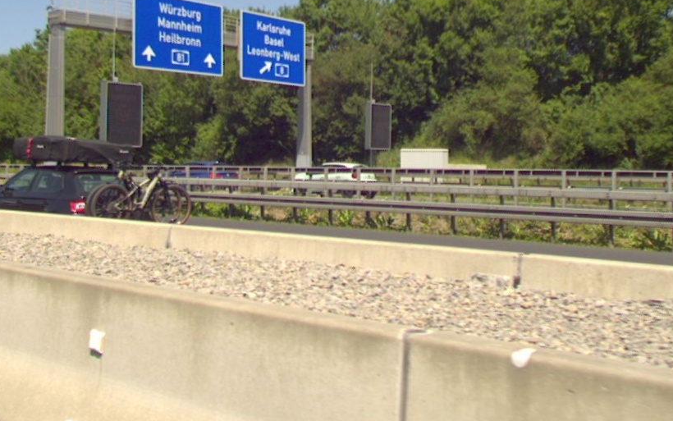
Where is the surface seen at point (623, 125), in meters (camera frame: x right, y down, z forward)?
(13.32, -3.88, 38.66)

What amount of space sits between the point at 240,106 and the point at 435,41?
43.0 ft

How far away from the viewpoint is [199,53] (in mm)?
39194

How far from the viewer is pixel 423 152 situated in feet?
139

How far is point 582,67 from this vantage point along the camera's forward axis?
136 feet

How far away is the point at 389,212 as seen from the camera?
2155 cm

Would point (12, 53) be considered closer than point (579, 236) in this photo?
No

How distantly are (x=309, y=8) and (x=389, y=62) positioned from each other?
848 cm

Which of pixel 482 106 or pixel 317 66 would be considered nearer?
pixel 482 106

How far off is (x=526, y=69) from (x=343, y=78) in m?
10.4

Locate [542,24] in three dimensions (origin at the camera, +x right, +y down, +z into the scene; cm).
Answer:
(1131, -999, 4513)

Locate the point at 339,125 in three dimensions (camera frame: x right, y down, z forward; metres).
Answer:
(0.12, -4.93, 48.60)

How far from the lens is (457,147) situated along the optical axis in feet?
152

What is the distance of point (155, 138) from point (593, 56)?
34.3 meters

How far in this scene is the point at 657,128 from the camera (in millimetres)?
37486

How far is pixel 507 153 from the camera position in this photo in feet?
144

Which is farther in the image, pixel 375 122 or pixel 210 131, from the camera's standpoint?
pixel 210 131

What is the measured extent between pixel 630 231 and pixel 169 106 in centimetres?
4256

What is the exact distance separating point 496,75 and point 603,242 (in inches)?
1052

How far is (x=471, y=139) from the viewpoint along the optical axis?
4459 cm

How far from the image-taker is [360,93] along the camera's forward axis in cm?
4945

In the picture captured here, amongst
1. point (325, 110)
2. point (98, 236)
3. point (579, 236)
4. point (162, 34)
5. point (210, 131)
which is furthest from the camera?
point (210, 131)

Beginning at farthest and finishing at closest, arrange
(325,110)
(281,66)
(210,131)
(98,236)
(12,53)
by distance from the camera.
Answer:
(12,53) → (210,131) → (325,110) → (281,66) → (98,236)
